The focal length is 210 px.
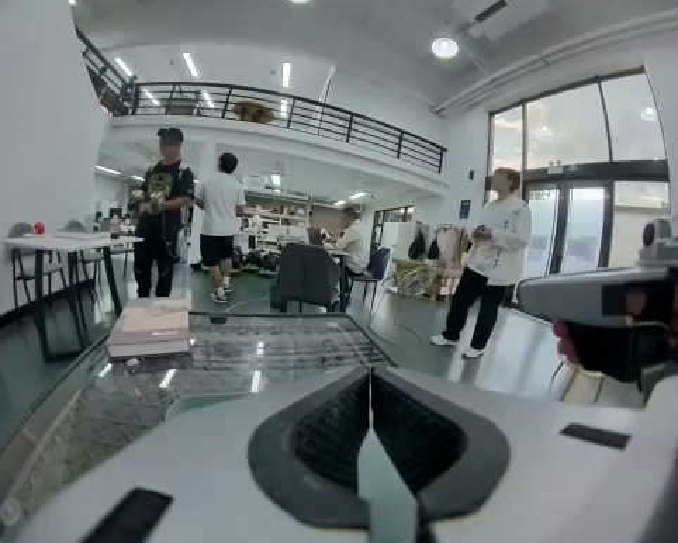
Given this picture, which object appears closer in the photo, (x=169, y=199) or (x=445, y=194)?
(x=169, y=199)

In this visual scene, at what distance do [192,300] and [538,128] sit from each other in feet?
20.755

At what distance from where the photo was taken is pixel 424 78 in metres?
4.120

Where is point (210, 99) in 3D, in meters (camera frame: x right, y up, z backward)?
(-2.726, 3.464, -3.314)

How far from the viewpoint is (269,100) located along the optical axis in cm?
360.5

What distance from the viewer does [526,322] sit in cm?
271.5

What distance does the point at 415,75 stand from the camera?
4056 mm

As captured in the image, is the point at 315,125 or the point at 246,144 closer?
the point at 246,144

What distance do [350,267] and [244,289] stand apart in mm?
1485

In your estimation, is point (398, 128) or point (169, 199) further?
point (398, 128)

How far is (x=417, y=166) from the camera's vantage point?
14.246 ft

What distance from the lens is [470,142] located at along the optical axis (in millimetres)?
4057

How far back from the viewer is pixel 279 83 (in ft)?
16.329

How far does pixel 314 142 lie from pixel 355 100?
1.918 meters

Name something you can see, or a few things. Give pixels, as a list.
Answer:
- tray (210,401)

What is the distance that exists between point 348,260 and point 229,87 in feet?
13.912

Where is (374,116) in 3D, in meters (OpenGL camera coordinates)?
(0.787, 3.756, -4.364)

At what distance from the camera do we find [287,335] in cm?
51.0
